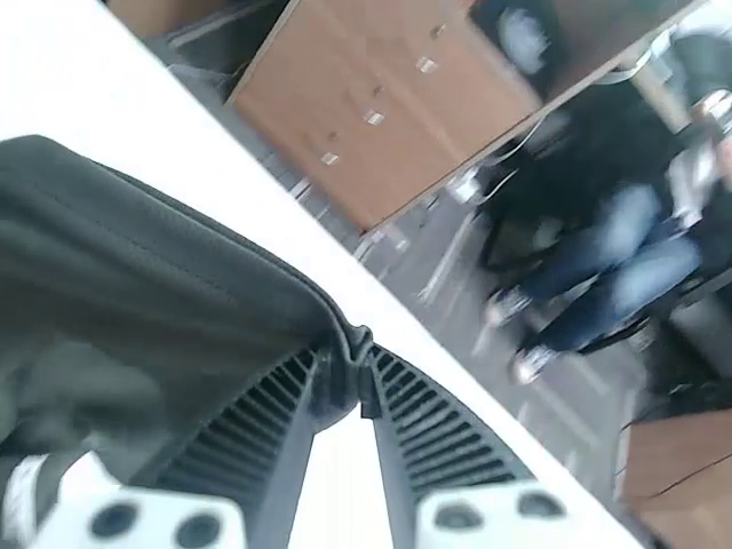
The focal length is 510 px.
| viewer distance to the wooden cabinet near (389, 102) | 49 inches |
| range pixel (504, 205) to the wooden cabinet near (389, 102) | 33 inches |
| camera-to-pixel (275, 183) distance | 17 inches |
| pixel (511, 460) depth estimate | 3 inches |
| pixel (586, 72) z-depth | 42 inches |
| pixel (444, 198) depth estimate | 69 inches |
